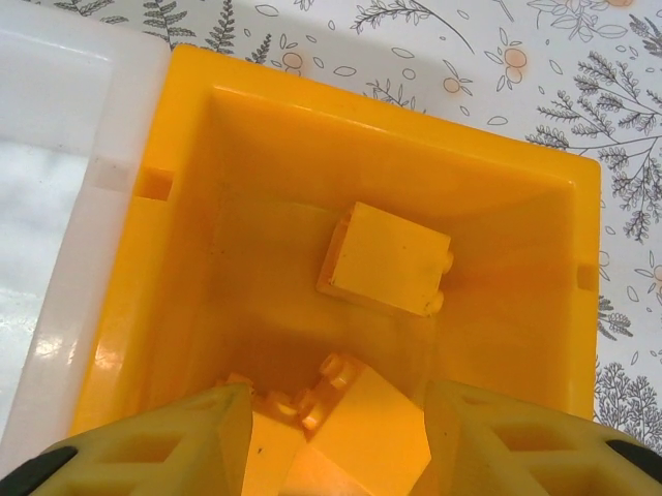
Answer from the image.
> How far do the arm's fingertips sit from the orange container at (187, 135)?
approx. 7.0 cm
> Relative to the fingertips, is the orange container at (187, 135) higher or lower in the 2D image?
higher
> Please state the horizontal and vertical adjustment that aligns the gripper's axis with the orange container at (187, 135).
3.4 cm to the left, 5.6 cm up
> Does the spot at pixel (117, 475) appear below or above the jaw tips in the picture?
below
